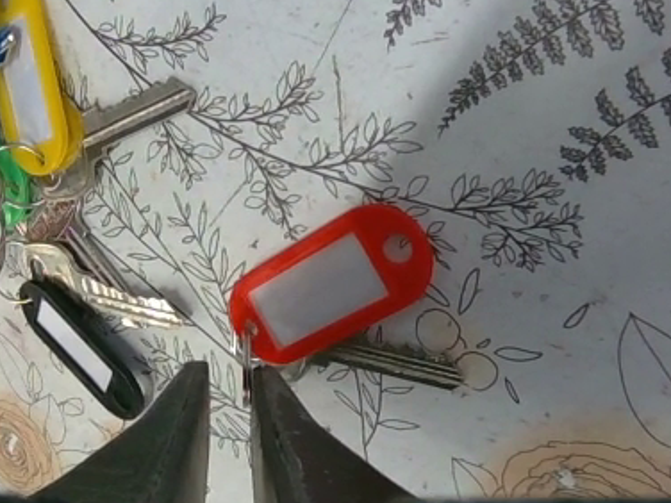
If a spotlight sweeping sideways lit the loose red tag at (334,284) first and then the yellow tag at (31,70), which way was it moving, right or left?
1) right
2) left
2) left
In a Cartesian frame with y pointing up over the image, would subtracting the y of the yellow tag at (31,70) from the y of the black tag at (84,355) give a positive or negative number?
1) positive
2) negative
2) negative
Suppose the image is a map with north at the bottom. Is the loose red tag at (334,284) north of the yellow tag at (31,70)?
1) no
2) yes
2) yes
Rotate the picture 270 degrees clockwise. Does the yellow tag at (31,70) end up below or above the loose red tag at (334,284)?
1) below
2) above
1) below
